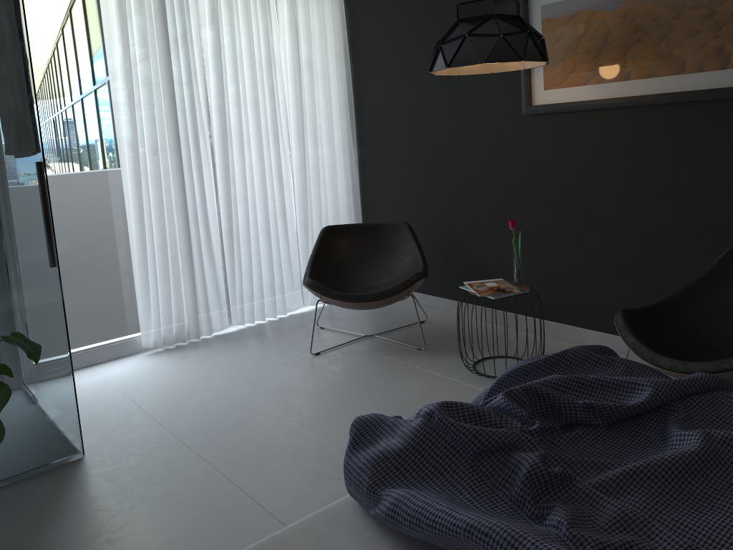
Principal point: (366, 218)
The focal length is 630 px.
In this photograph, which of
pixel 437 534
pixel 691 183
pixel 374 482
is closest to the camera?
pixel 437 534

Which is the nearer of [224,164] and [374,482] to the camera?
[374,482]

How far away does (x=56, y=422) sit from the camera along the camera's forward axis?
8.68 feet

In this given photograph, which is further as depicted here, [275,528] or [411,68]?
[411,68]

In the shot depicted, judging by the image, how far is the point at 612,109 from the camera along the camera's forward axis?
10.9 feet

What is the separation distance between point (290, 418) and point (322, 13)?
2.99 meters

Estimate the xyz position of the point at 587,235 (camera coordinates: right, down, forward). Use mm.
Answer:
(1231, 93, 3524)

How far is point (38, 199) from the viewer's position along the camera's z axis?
2551 mm

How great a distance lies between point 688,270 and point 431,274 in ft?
5.98

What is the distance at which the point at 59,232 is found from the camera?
3.77 meters

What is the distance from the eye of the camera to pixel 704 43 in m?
2.91

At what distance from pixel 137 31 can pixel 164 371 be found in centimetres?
207

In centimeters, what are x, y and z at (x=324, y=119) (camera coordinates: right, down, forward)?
(-32, -75, 481)

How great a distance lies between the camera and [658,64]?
10.1 ft

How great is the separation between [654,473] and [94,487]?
6.85 feet

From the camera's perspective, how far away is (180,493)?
238 centimetres

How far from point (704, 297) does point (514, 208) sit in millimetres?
1291

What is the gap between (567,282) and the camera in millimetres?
3667

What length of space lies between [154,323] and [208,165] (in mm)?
1085

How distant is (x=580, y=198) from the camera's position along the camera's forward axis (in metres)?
3.53

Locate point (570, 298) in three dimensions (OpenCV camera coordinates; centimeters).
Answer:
(118, 47, 367)

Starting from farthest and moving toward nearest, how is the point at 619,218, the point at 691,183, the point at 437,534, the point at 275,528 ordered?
1. the point at 619,218
2. the point at 691,183
3. the point at 275,528
4. the point at 437,534

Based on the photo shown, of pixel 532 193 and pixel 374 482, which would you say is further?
pixel 532 193
